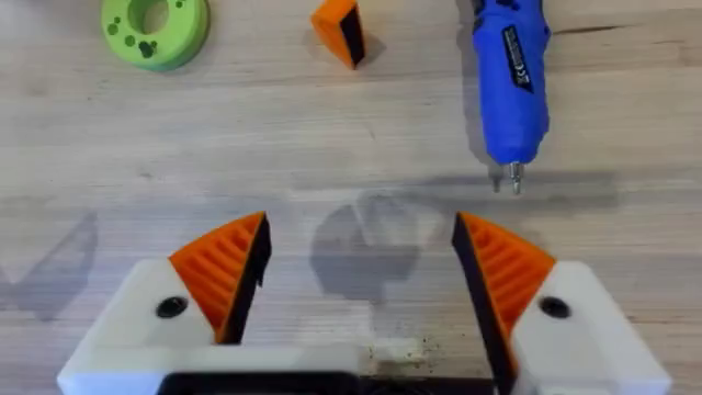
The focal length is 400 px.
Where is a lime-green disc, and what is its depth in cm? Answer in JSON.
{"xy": [159, 49], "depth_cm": 33.8}
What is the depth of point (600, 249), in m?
0.321
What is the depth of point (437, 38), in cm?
33.6
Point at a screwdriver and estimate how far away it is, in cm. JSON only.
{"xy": [510, 26], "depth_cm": 28.9}
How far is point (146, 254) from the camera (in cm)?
35.7
